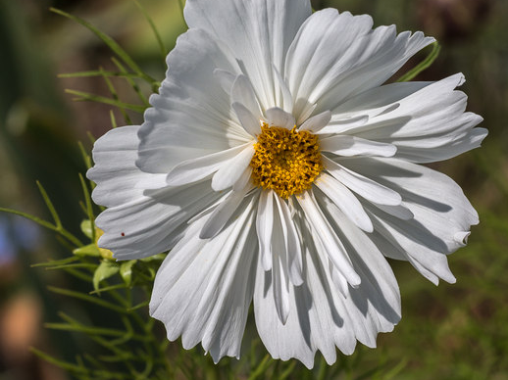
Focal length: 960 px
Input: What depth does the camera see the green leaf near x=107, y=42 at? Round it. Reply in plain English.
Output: The green leaf near x=107, y=42 appears at a camera distance of 0.20 m.
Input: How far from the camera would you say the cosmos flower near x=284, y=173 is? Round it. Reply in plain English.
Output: As far as I can tell, the cosmos flower near x=284, y=173 is 0.19 m from the camera.
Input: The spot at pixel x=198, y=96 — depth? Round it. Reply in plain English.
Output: The depth of the spot at pixel x=198, y=96 is 0.18 m.
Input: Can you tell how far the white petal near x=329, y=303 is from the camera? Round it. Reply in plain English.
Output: The camera sees the white petal near x=329, y=303 at a depth of 0.19 m.
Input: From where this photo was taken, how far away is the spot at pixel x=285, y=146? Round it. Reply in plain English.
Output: The depth of the spot at pixel x=285, y=146 is 0.19 m.
